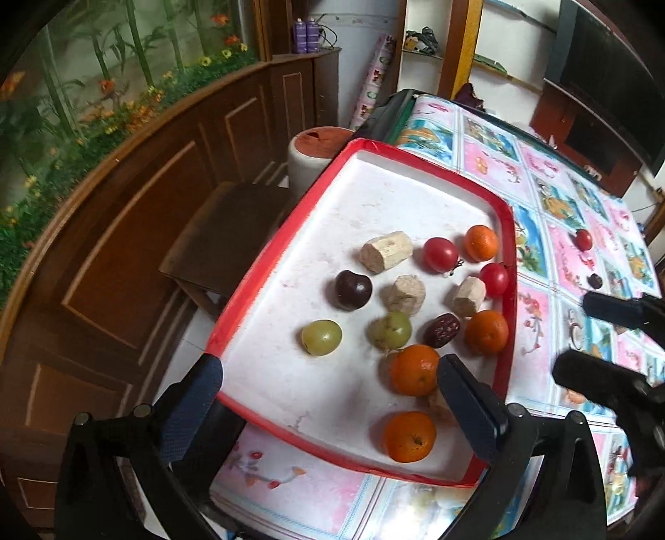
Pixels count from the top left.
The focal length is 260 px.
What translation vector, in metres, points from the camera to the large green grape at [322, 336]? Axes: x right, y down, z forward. (-0.005, 0.036, 0.164)
